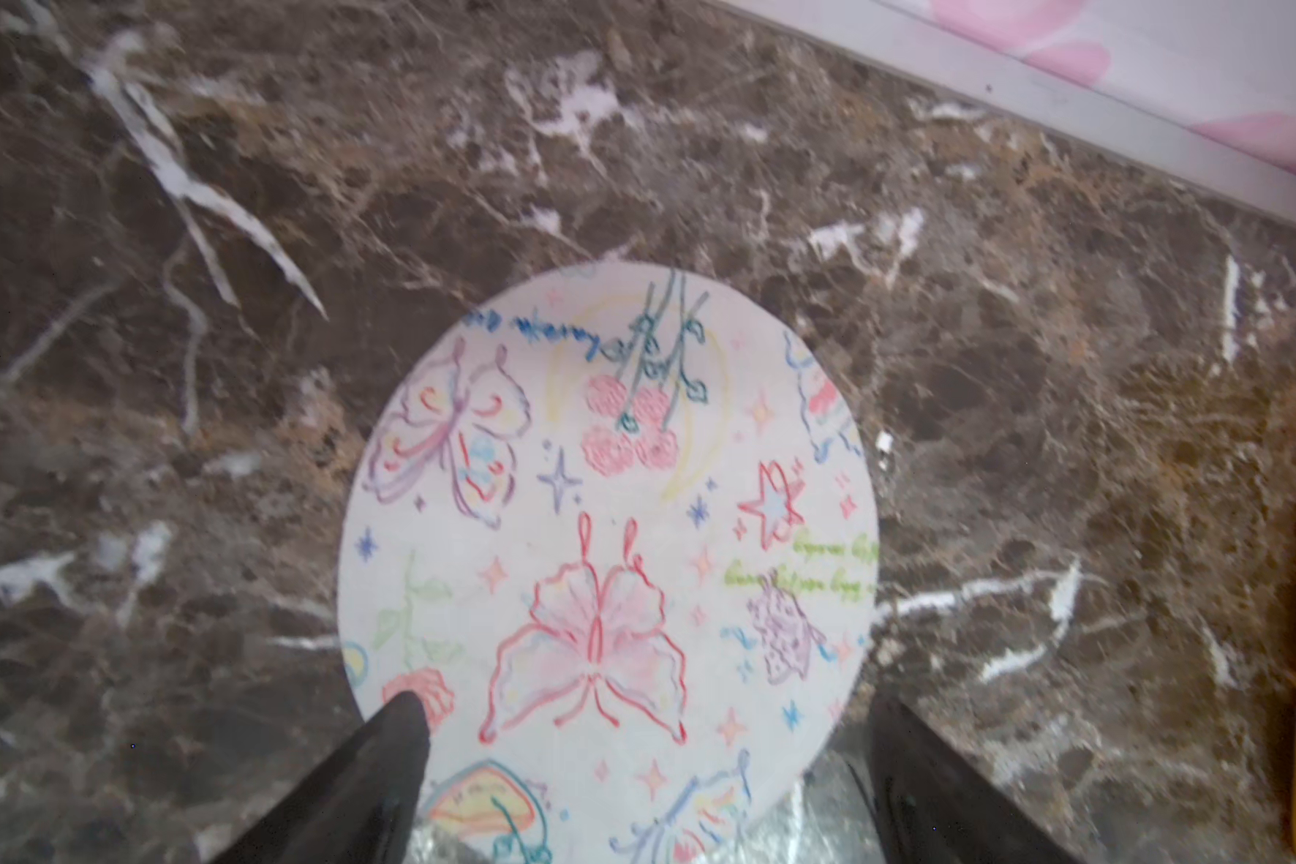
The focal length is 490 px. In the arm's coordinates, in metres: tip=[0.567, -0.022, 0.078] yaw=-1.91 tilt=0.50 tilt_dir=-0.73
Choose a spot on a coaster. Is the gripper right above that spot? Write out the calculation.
Coaster: at (607, 577)
Going straight down, the gripper lands at: (607, 606)
Offset right in the image ≈ 0.000 m
Offset up in the image ≈ 0.009 m
Image right, in the arm's axes = (cos(yaw), sin(yaw)) = (cos(-1.91), sin(-1.91)) = (-0.333, -0.943)
Image up, in the arm's axes = (-sin(yaw), cos(yaw)) = (0.943, -0.333)
Move = offset right × image right + offset up × image up = 0.000 × (-0.333, -0.943) + 0.009 × (0.943, -0.333) = (0.008, -0.003) m
Goal = tip + move = (0.567, -0.022) + (0.008, -0.003) = (0.575, -0.025) m
Length of the move = √(0.008² + (-0.003)²) = 0.009 m
Lined up (within 0.02 m)? 0.009 < 0.02, so yes
